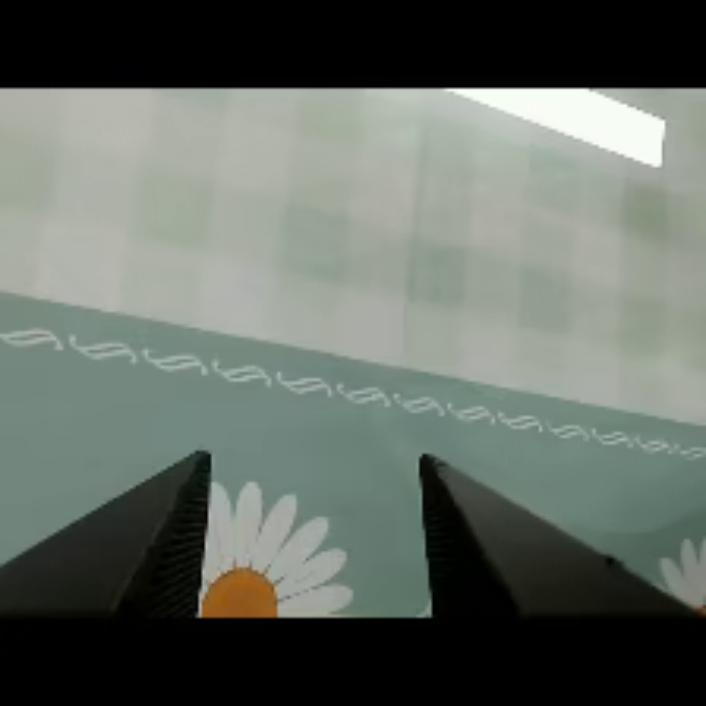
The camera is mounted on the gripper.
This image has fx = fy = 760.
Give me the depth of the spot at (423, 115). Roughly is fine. 46 cm.
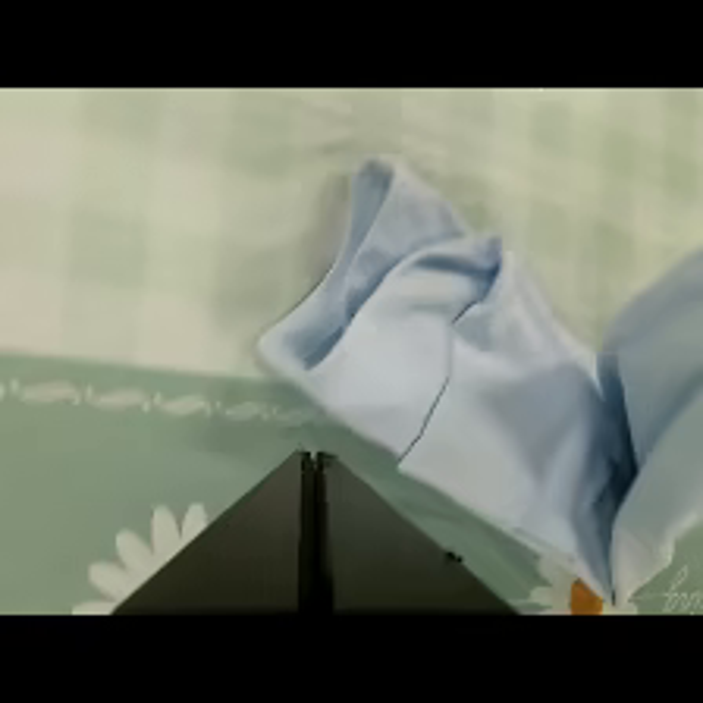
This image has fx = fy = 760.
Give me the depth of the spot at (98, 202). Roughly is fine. 38 cm.
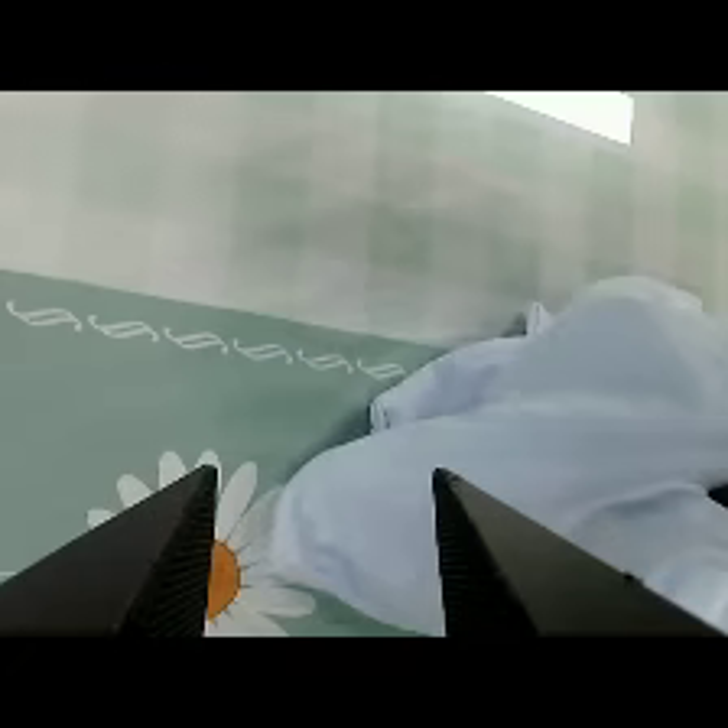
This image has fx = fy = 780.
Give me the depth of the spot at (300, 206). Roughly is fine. 41 cm.
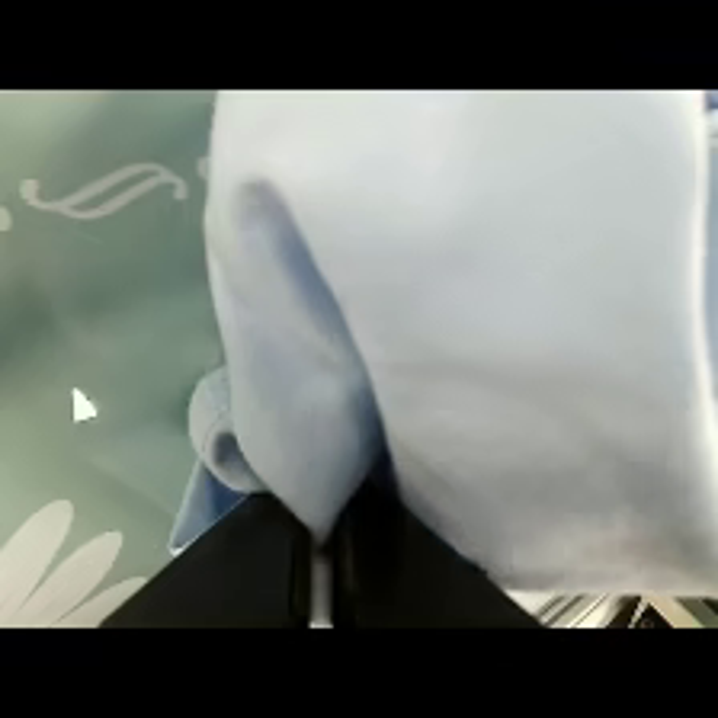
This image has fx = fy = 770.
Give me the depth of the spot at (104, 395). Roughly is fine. 17 cm.
